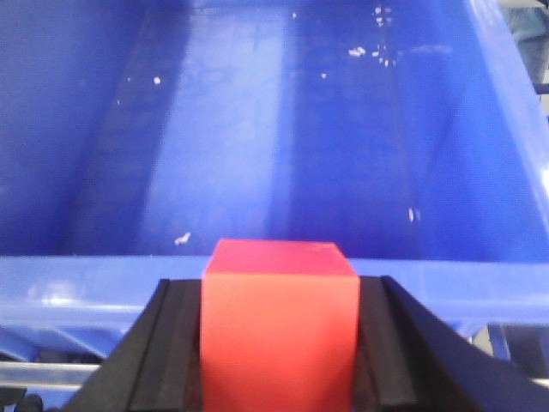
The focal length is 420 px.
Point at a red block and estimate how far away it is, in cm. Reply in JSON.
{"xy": [279, 321], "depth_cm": 9.0}
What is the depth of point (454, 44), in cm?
27.9
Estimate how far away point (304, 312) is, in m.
0.090
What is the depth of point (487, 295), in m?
0.155
